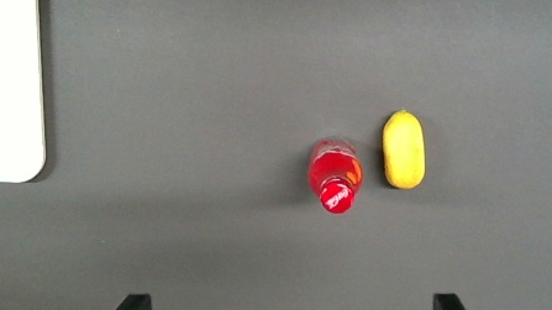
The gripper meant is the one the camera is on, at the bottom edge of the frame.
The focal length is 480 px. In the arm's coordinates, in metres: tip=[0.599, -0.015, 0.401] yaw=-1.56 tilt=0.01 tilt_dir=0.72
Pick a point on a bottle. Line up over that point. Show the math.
Bottle: pixel (334, 169)
Where the gripper would land: (312, 142)
Gap right in the image: about 0.022 m
Gap up in the image: about -0.005 m
Image right, in the arm's axes = (cos(yaw), sin(yaw)) = (cos(-1.56), sin(-1.56)) = (0.011, -1.000)
Image up, in the arm's axes = (-sin(yaw), cos(yaw)) = (1.000, 0.011)
Move = gap right * image right + gap up * image up = 0.022 * (0.011, -1.000) + (-0.005) * (1.000, 0.011) = (-0.005, -0.022) m
Goal = tip + move = (0.599, -0.015) + (-0.005, -0.022) = (0.594, -0.037) m
Distance to move = sqrt((-0.005)^2 + (-0.022)^2) = 0.023 m
Already lined up (within 0.02 m)? 0.023 >= 0.02, so no
